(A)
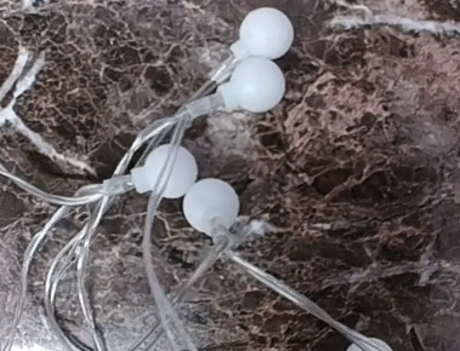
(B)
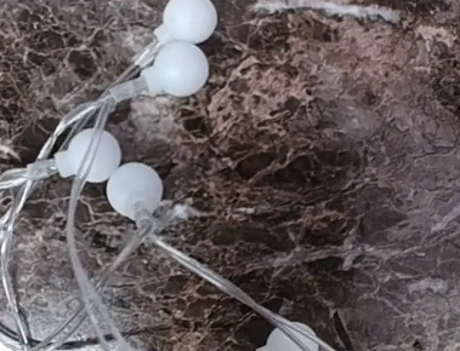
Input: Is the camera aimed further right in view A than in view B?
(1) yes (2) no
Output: (2) no
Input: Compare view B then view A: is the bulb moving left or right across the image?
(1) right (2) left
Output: (1) right
